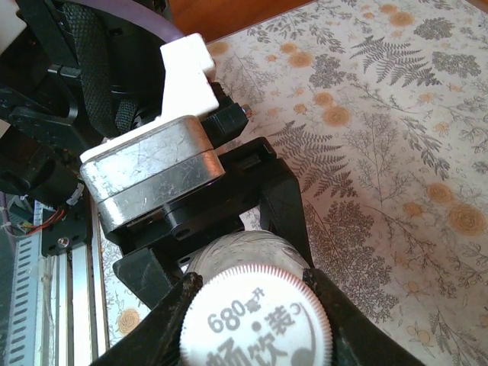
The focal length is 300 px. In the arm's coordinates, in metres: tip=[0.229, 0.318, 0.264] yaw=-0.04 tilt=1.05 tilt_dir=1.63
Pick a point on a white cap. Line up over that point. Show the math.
White cap: at (256, 316)
Going straight down, the gripper lands at: (251, 285)
Error right in the picture ≈ 0.006 m
Error up in the picture ≈ -0.014 m
Picture right, in the arm's axes = (cos(yaw), sin(yaw)) = (cos(-0.04), sin(-0.04)) = (0.999, -0.040)
Picture up, in the arm's axes = (-sin(yaw), cos(yaw)) = (0.040, 0.999)
Move = error right × picture right + error up × picture up = 0.006 × (0.999, -0.040) + (-0.014) × (0.040, 0.999) = (0.005, -0.014) m
Goal = tip + move = (0.229, 0.318) + (0.005, -0.014) = (0.234, 0.304) m
Distance to move = √(0.005² + (-0.014)²) = 0.015 m
Lined up before moving (within 0.02 m)? 0.015 < 0.02, so yes
